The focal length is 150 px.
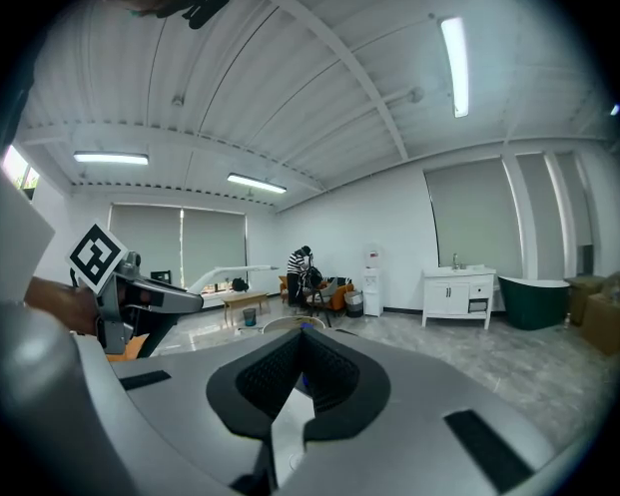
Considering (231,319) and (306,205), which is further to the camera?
(306,205)

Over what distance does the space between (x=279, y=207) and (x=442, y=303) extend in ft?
14.512

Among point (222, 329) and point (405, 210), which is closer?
point (222, 329)

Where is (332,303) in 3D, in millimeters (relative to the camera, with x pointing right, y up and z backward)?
(403, -974, -2517)

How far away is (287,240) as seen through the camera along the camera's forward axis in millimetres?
4368

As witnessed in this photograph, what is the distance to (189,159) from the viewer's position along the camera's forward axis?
1824 millimetres

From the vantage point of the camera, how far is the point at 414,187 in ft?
7.387

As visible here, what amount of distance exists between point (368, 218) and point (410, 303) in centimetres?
175.7

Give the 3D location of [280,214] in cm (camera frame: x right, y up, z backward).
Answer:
(-93.8, 107.0, -462.5)

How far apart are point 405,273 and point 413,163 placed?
1.989 m

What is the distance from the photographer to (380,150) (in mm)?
2192

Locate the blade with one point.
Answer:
(228, 270)

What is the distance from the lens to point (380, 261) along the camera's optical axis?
261.8cm

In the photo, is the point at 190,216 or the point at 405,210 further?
the point at 190,216

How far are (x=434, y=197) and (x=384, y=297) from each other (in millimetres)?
1982

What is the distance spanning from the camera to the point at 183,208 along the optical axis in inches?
110.45

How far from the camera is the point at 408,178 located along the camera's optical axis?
230.8cm

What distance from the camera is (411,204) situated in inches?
90.47
